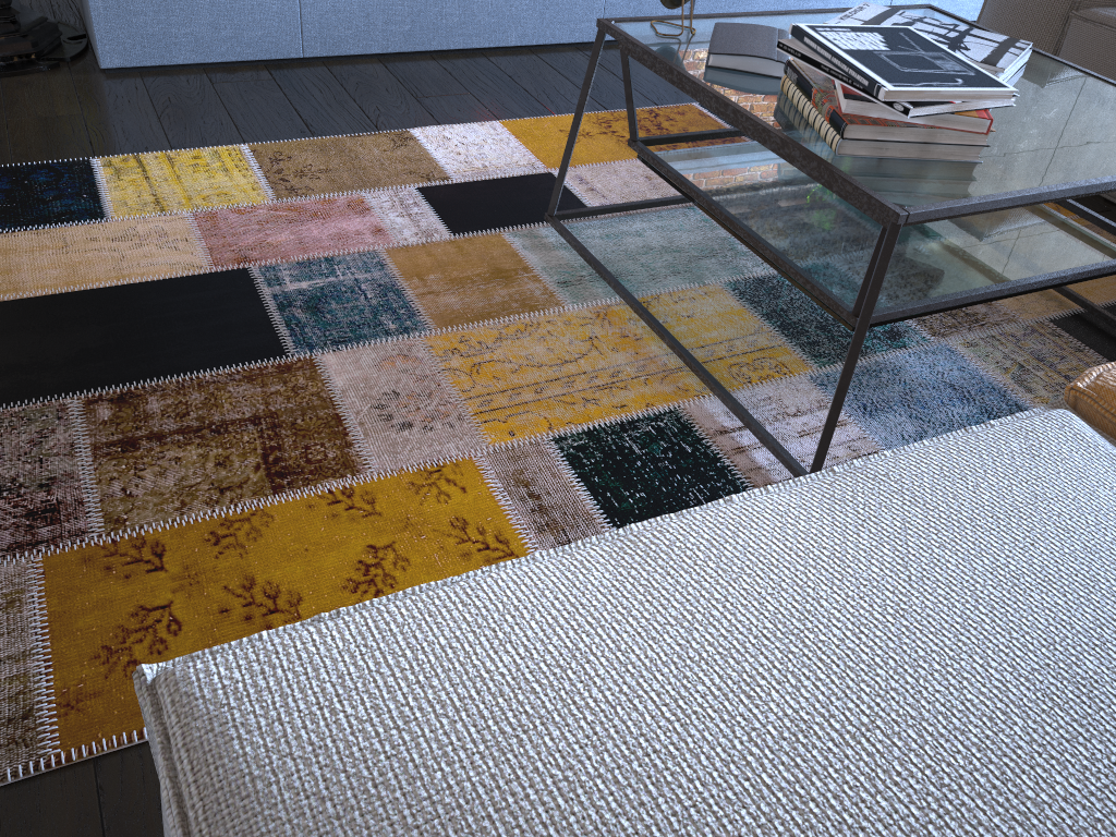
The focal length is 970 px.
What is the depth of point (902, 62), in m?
1.307
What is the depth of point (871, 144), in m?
1.349
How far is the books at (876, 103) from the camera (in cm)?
132.4
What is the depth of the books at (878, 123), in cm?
134.6
